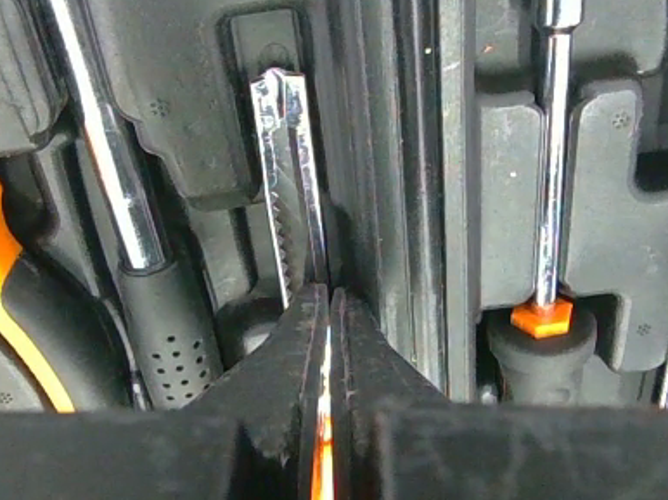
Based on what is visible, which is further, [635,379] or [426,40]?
[635,379]

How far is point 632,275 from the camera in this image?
15.4cm

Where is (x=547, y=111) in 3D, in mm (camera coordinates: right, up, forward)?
(41, 27, 131)

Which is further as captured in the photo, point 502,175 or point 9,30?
point 502,175

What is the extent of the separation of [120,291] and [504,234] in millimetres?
84

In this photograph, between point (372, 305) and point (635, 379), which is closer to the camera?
point (372, 305)

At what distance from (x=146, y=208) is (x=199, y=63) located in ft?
0.12

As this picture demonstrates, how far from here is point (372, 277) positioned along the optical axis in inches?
5.45

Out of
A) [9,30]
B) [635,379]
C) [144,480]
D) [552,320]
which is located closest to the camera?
[144,480]

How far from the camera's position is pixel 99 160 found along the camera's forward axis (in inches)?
5.06

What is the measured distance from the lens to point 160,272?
0.14 metres

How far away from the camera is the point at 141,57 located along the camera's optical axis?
0.11m

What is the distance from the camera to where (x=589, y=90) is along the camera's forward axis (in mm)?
129

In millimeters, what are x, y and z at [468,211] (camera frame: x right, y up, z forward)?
(27, 8, 136)

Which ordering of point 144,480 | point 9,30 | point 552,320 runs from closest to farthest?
point 144,480
point 9,30
point 552,320

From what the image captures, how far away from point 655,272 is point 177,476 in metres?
0.14

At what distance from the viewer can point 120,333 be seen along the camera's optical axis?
0.16m

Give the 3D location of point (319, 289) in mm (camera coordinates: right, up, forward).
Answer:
(-3, -8, 139)

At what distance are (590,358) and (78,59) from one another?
0.14 m

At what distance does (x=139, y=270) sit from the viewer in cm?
14.3

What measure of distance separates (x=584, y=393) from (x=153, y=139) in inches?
5.14

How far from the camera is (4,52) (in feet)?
0.36

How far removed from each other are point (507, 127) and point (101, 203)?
0.09 meters
